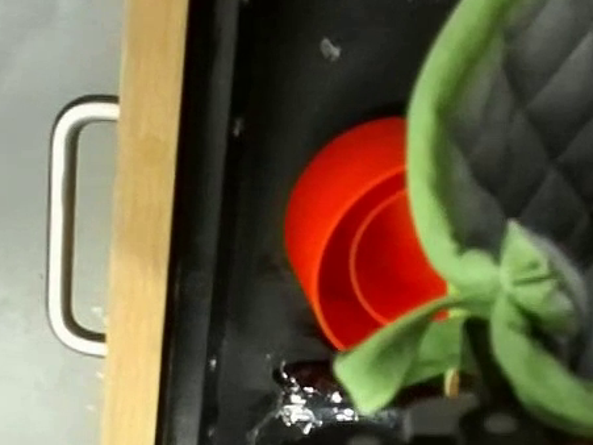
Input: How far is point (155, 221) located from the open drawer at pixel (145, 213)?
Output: Roughly 4 mm.
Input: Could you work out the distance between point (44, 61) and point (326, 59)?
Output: About 803 mm.
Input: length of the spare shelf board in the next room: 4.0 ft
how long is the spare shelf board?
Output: 4.0 ft
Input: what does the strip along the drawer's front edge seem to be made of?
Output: it looks like light-colored wood.
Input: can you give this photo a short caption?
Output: a red container and a green-trimmed quilted cloth item in an open drawer.
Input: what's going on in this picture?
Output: it's a view down into an open drawer with a dark inside, holding a round red container and something shiny, with a quilted gray fabric thing with green trim partly covering the right side.
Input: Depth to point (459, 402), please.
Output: Point (459, 402) sits about 134 mm away.
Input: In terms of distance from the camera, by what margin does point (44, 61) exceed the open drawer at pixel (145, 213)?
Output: Close to 791 mm.
